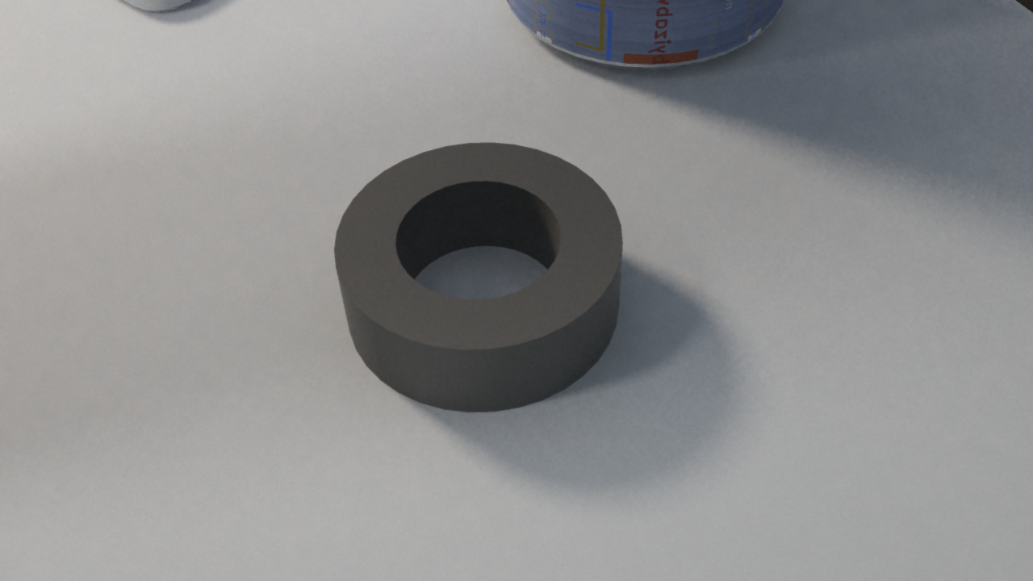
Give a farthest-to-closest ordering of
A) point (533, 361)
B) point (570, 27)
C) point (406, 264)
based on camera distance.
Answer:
point (570, 27), point (406, 264), point (533, 361)

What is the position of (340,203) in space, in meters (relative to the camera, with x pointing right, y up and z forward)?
(-0.039, 0.019, 0.256)

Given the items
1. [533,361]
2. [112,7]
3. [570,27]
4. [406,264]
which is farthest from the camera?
[112,7]

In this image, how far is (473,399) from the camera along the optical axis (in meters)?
0.214

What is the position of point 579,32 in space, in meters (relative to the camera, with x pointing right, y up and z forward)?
(0.015, 0.062, 0.277)

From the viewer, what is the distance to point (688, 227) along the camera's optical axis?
248mm

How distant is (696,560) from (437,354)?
0.058 meters

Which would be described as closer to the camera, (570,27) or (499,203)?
(499,203)

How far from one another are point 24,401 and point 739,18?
181 millimetres

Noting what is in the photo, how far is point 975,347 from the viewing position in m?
0.224

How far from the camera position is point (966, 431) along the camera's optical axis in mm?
211

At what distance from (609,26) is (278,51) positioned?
8.6 centimetres

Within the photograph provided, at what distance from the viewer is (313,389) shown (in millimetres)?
221

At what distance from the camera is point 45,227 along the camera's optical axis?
0.832ft

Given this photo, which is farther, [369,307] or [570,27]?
[570,27]

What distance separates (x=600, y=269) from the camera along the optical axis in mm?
215

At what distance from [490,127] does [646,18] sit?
0.045 meters

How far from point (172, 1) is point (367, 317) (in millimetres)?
142

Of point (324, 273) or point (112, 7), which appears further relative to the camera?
point (112, 7)

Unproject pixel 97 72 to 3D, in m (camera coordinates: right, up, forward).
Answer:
(-0.106, 0.055, 0.291)

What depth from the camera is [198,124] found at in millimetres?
276

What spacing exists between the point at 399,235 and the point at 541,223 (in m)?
0.029

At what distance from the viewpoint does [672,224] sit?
9.79 inches
